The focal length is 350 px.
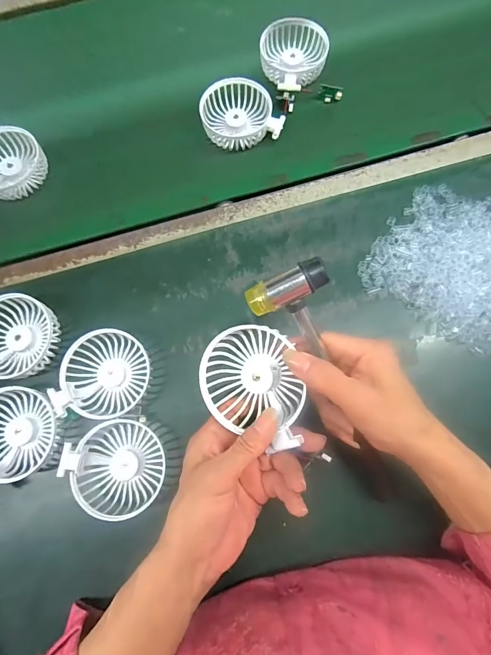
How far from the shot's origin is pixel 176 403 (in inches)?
14.98

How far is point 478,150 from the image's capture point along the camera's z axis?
0.43m

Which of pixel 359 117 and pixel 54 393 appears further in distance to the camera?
pixel 359 117

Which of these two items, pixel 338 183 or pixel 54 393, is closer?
pixel 54 393

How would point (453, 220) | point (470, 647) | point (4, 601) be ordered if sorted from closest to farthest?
point (470, 647)
point (4, 601)
point (453, 220)

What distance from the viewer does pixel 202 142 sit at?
0.45m

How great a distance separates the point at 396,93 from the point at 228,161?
25.1 centimetres

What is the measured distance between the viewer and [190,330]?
1.273 feet

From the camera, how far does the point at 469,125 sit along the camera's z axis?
17.72 inches

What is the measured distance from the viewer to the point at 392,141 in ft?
1.48

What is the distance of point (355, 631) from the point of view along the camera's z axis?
0.24m

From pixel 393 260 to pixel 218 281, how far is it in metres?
0.20

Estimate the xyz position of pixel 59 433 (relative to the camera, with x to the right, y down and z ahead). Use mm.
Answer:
(-189, 108, 351)

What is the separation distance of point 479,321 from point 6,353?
0.51m

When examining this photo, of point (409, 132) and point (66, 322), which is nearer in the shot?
point (66, 322)

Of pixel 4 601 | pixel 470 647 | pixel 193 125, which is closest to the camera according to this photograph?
pixel 470 647

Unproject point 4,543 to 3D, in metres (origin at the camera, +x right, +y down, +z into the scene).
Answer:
(-0.241, 0.216, 0.346)

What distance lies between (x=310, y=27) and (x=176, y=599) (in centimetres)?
64.0

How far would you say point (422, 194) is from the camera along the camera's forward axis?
1.367 feet

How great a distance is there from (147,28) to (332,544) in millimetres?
694

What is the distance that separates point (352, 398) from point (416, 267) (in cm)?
22.3

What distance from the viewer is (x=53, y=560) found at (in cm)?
34.0

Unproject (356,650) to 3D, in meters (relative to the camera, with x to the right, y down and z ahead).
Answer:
(0.072, 0.210, 0.225)
